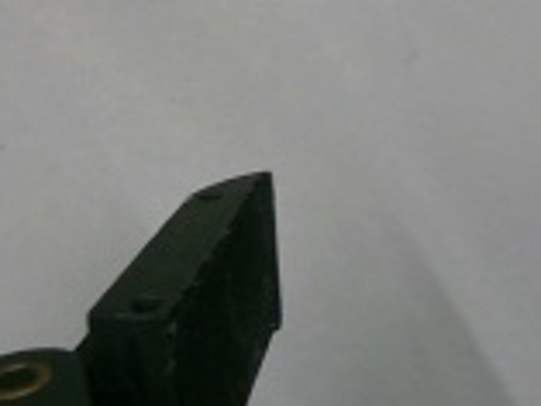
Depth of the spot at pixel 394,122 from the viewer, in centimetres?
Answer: 15.6 cm from the camera.
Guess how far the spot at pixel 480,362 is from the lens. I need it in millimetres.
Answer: Around 135 mm.
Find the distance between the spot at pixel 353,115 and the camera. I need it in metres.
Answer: Around 0.155 m.
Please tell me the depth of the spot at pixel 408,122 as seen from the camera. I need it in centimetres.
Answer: It's about 15.6 cm away.
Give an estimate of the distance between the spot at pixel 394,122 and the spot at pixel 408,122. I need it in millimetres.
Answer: About 3 mm, straight-line.
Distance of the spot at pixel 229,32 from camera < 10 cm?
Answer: No
